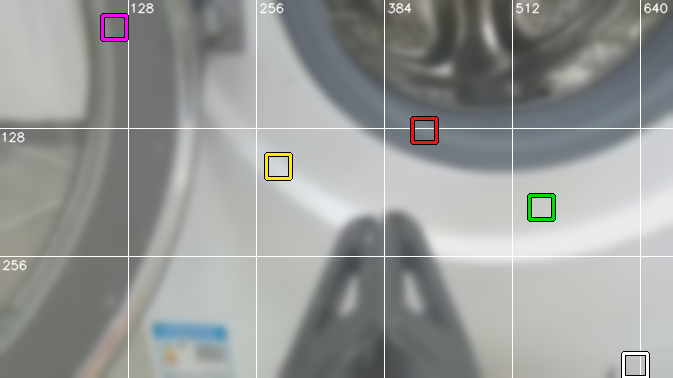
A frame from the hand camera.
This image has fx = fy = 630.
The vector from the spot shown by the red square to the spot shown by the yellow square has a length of 12.0 centimetres.
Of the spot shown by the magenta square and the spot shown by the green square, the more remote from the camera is the spot shown by the green square.
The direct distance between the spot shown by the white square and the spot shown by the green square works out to 21.5 centimetres.
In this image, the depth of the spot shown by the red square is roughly 49.5 centimetres.
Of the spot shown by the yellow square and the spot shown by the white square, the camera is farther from the spot shown by the white square.
